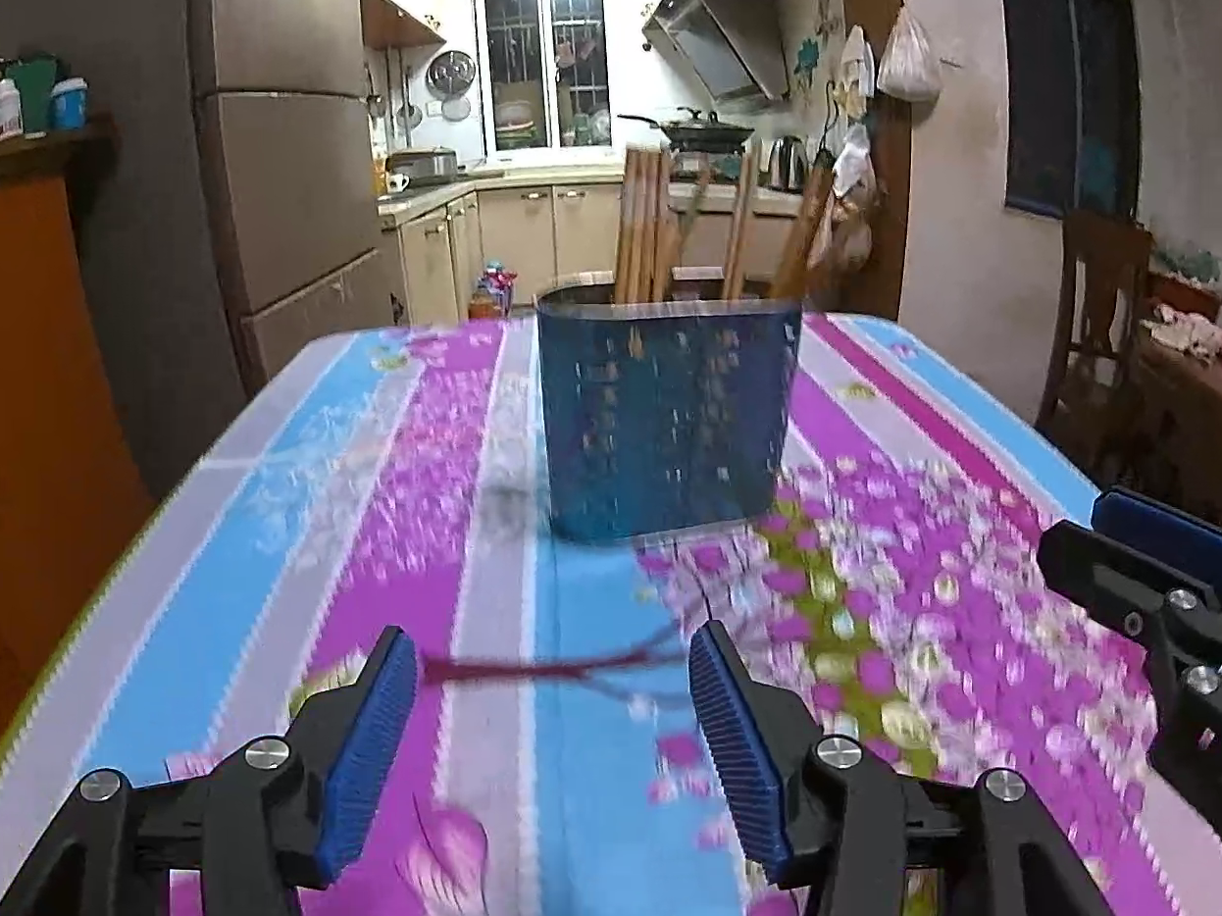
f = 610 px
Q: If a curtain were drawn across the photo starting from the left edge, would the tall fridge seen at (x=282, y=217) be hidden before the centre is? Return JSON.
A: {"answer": "yes"}
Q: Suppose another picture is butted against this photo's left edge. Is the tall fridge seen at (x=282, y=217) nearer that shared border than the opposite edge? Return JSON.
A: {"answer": "yes"}
